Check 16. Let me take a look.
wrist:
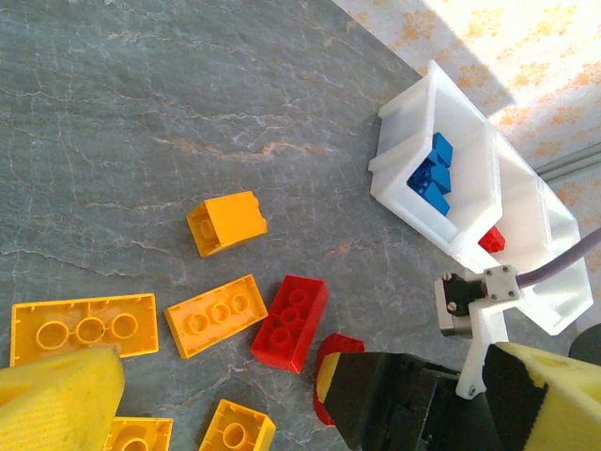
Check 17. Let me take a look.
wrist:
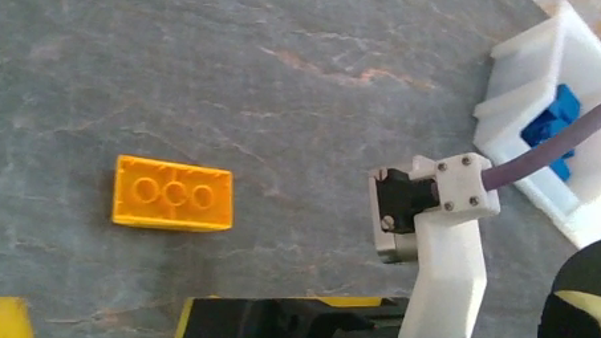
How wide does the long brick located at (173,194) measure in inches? The long brick located at (173,194) is roughly 1.4 in across.
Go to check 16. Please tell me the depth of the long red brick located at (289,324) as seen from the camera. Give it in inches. The long red brick located at (289,324) appears at a camera distance of 10.0 in.
